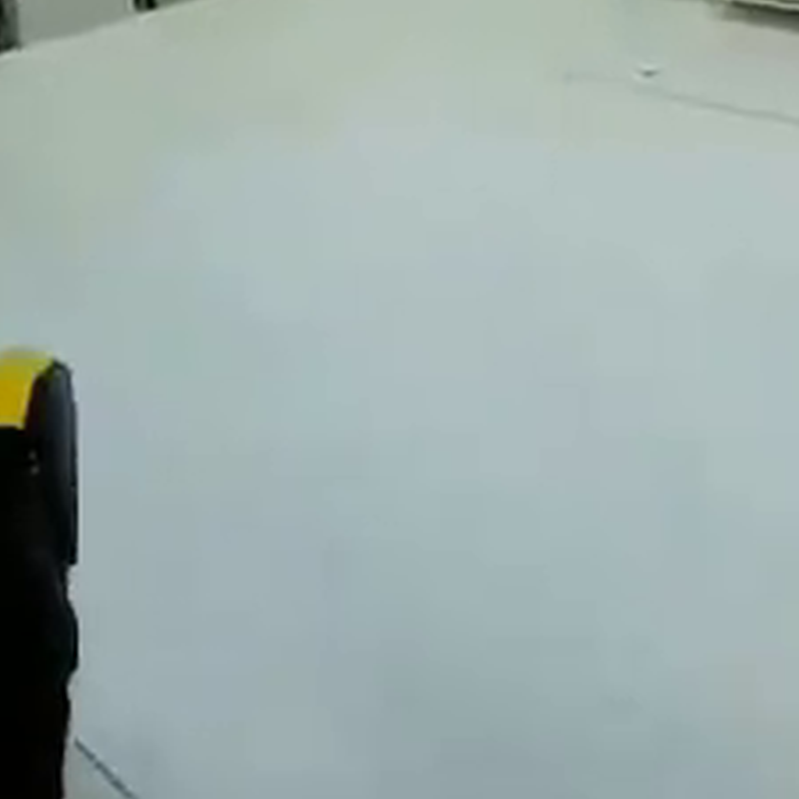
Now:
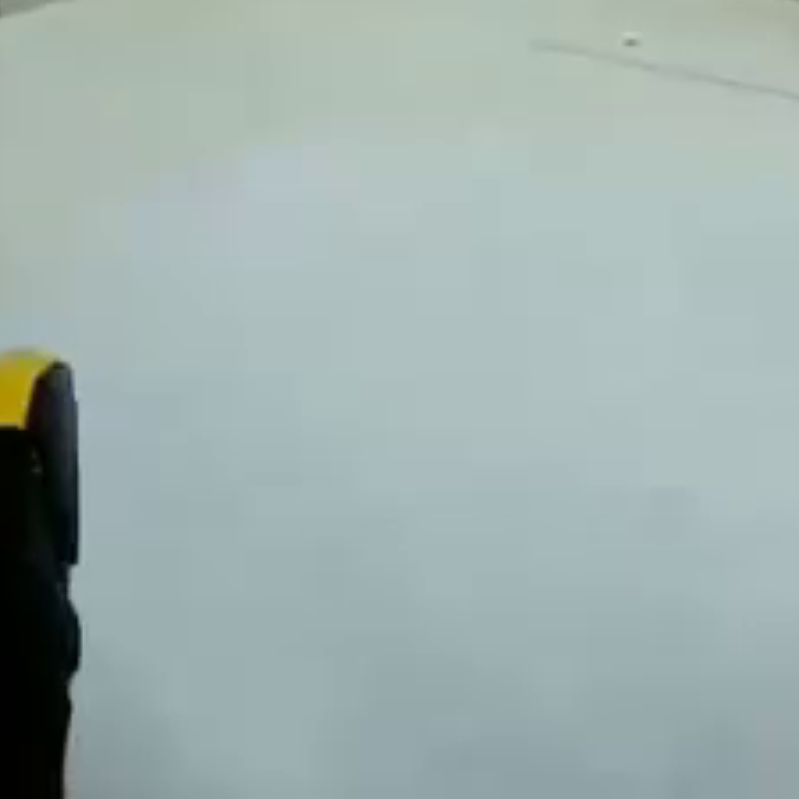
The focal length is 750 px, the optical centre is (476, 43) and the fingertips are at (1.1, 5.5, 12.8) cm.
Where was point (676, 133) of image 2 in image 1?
[692, 155]
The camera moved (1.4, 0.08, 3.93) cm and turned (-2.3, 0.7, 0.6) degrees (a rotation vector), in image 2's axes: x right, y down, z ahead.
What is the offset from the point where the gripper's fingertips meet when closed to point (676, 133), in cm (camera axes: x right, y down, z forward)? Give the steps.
In image 1: (692, 155)
Lens distortion: too large to triangulate
Depth by eye ≈ 35.7 cm
Right of the camera ≈ 9.8 cm
Down from the camera ≈ 4.4 cm
From the fingertips = (right, down, depth) − fingertips = (9.8, 4.4, 35.7) − (1.1, 5.5, 12.8) = (8.7, -1.1, 22.9) cm
Between the fingers? no
